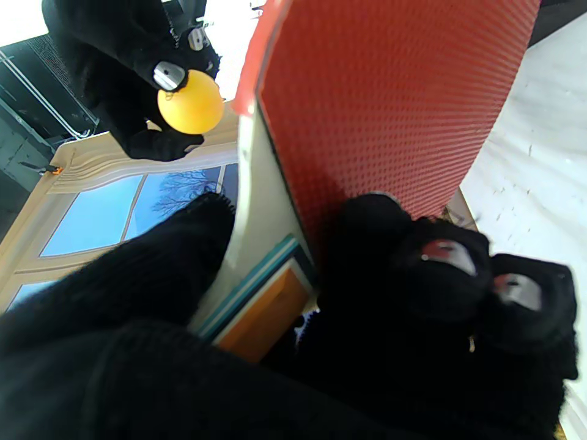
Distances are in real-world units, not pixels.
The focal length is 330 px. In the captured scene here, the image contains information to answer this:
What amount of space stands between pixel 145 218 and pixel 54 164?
0.477m

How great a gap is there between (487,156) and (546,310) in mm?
405

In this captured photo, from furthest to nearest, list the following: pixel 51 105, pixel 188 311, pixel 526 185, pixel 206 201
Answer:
pixel 51 105, pixel 526 185, pixel 206 201, pixel 188 311

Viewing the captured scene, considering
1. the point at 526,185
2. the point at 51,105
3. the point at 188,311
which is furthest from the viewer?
the point at 51,105

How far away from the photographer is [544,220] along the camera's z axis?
31.2 centimetres

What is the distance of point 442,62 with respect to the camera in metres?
0.109

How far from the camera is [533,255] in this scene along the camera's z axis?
34.2 centimetres

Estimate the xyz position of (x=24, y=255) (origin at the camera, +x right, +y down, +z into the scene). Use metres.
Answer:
(-0.605, 0.079, 0.769)

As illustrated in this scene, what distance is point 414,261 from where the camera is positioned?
7.2cm

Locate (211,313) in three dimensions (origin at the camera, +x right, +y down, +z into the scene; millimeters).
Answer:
(-17, 20, 71)

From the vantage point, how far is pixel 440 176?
0.148 metres

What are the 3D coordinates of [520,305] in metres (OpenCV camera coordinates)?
(0.049, 0.018, 0.069)

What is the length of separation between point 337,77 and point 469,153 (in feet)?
0.398

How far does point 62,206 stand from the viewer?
2.840 feet

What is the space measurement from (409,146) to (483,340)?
0.067 metres

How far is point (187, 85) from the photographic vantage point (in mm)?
210

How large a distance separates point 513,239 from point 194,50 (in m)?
0.384

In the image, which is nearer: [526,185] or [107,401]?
[107,401]

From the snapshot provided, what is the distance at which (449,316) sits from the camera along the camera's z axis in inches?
2.74

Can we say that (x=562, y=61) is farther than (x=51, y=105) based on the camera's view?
No

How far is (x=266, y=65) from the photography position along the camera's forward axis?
0.064 metres

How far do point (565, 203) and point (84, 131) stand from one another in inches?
131.82

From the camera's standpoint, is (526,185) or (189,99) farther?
(526,185)
